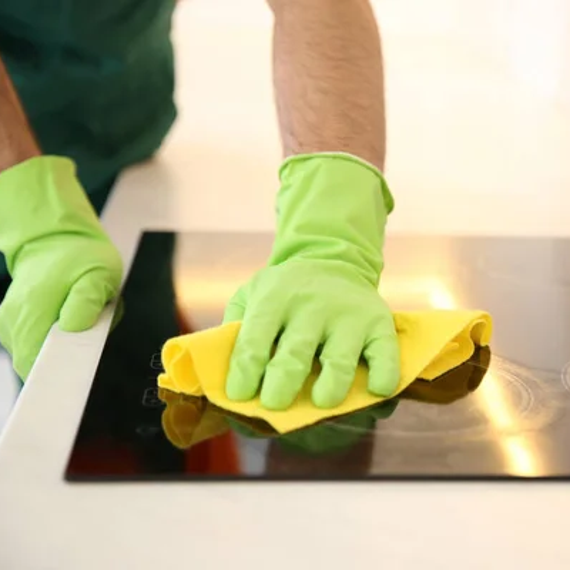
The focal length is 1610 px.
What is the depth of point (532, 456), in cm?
112.7
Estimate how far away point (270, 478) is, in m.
1.091
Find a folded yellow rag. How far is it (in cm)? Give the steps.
Position in the image: (418, 359)
Edge pixels: (158, 382), (486, 342)
Size in the image = √((486 − 158)² + (382 − 342)²) = 330 px
True size ≈ 25.1 cm
Distance = focal length × true size ÷ size in the image = 1610 × 25.1 ÷ 330 = 122.5 cm
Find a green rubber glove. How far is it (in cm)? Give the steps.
Position in the image: (318, 288)
Edge pixels: (284, 408), (344, 154)
Size in the image = √((344 − 284)² + (408 − 154)²) = 261 px
True size ≈ 20.6 cm
Distance = focal length × true size ÷ size in the image = 1610 × 20.6 ÷ 261 = 127.1 cm
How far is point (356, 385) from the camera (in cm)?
121.8
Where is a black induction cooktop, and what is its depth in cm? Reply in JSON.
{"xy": [465, 421], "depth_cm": 117.6}
